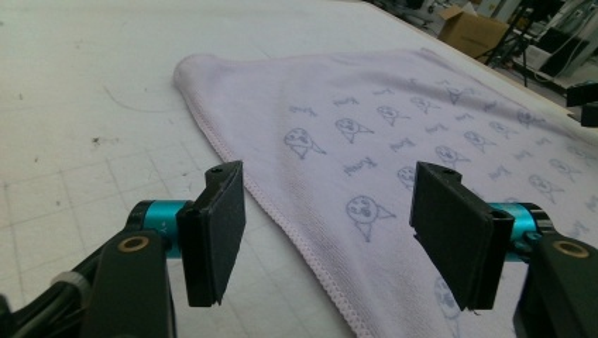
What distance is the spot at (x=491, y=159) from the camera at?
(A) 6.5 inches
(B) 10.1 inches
(B)

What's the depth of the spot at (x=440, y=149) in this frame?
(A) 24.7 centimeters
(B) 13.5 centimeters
(A)

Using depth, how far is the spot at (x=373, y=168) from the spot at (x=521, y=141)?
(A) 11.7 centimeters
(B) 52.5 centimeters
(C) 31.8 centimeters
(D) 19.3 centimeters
(D)

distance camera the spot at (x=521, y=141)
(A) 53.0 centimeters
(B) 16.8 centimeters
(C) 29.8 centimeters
(C)

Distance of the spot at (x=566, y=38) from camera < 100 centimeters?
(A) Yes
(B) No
(B)

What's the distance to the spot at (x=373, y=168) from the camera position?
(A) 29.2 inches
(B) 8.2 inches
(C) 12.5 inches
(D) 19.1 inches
(B)

